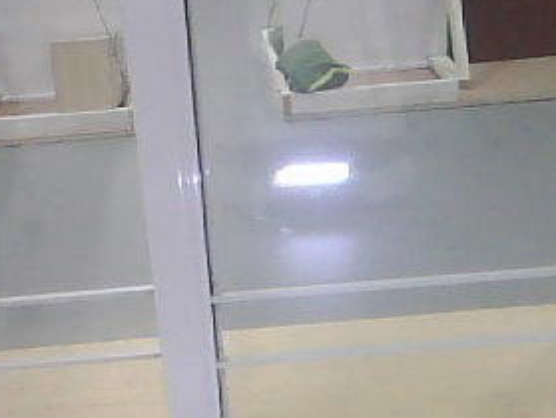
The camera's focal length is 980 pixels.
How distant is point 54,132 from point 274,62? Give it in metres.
0.299 m
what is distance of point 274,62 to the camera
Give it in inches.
50.0 in
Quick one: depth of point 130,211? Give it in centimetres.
132.2 cm
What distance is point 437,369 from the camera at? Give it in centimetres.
142.4 cm
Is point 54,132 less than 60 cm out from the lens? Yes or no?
no
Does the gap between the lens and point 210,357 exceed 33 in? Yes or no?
yes
